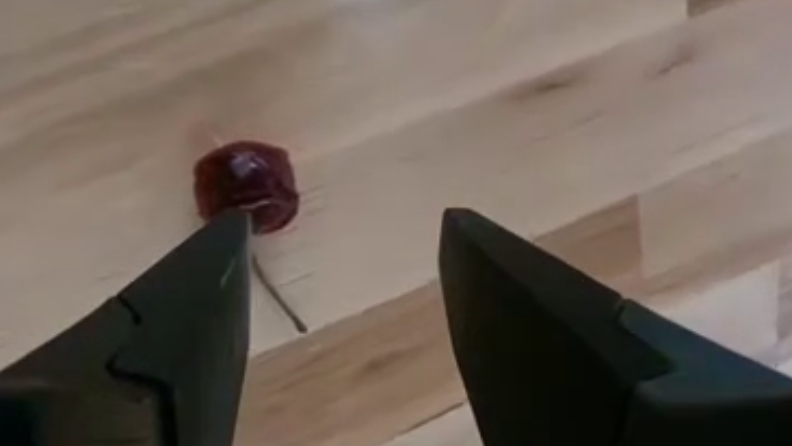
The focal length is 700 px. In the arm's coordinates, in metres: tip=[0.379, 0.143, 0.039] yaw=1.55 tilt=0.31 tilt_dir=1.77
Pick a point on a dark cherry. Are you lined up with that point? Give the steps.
Dark cherry: at (243, 174)
Where the gripper would land: (295, 173)
Gap right in the image ≈ -0.011 m
Gap up in the image ≈ 0.001 m
Image right, in the arm's axes = (cos(yaw), sin(yaw)) = (cos(1.55), sin(1.55)) = (0.021, 1.000)
Image up, in the arm's axes = (-sin(yaw), cos(yaw)) = (-1.000, 0.021)
Move = gap right × image right + gap up × image up = -0.011 × (0.021, 1.000) + 0.001 × (-1.000, 0.021) = (-0.001, -0.011) m
New position = tip + move = (0.379, 0.143) + (-0.001, -0.011) = (0.378, 0.132) m
Length of the move = √((-0.001)² + (-0.011)²) = 0.011 m
Lined up (within 0.02 m)? 0.011 < 0.02, so yes
